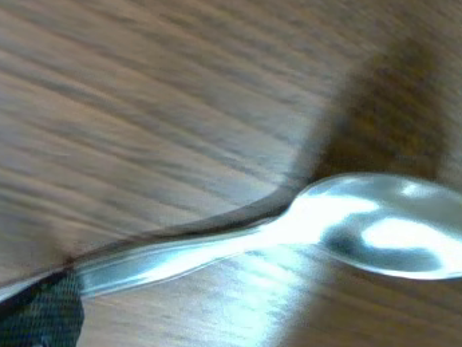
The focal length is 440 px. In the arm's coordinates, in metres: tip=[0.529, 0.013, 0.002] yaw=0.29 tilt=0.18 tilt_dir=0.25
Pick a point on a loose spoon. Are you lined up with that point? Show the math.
Loose spoon: at (397, 227)
Where the gripper would land: (276, 258)
Error right in the image ~ 0.027 m
Error up in the image ~ 0.011 m
Image right, in the arm's axes = (cos(yaw), sin(yaw)) = (cos(0.29), sin(0.29)) = (0.958, 0.286)
Image up, in the arm's axes = (-sin(yaw), cos(yaw)) = (-0.286, 0.958)
Move = error right * image right + error up * image up = 0.027 * (0.958, 0.286) + 0.011 * (-0.286, 0.958) = (0.023, 0.018) m
New position = tip + move = (0.529, 0.013) + (0.023, 0.018) = (0.552, 0.031) m
Distance to move = sqrt(0.023**2 + 0.018**2) = 0.029 m
Lined up (within 0.02 m)? 0.029 >= 0.02, so no
